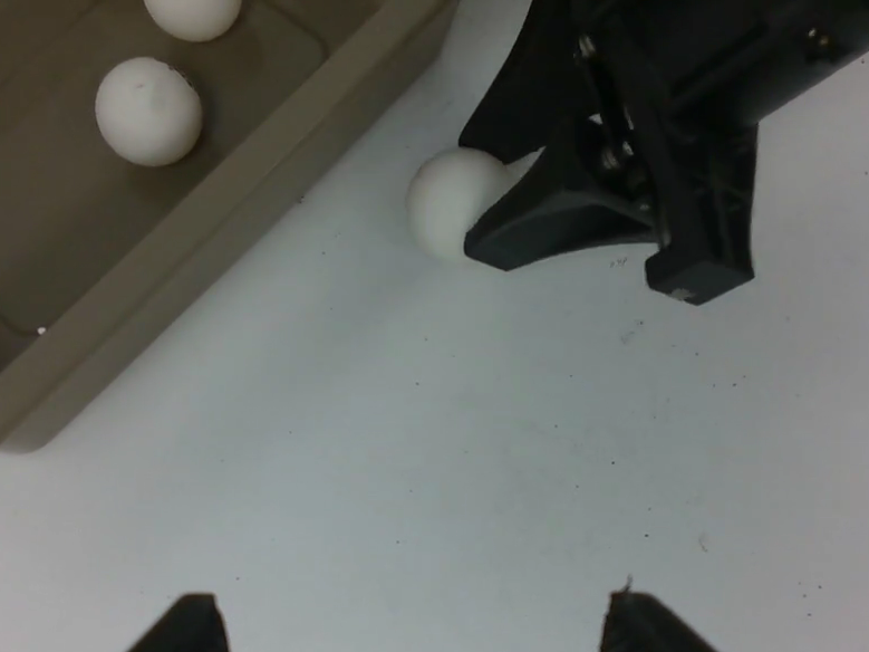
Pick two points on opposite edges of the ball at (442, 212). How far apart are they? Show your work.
Physical span ≈ 4.1 cm
Edges: (421, 247), (482, 152)
Span in pixels = √((482 − 421)² + (247 − 152)²) = 113 px
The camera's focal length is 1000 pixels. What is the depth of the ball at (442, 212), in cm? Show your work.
Depth = focal length × physical span ÷ span in pixels = 1000 × 4.1 ÷ 113 = 36.3 cm
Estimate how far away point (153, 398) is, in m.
0.39
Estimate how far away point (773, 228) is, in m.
0.40
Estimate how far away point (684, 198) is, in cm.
25.9
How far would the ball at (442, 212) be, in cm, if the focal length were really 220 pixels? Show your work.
Depth = focal length × physical span ÷ span in pixels = 220 × 4.1 ÷ 113 = 8.0 cm
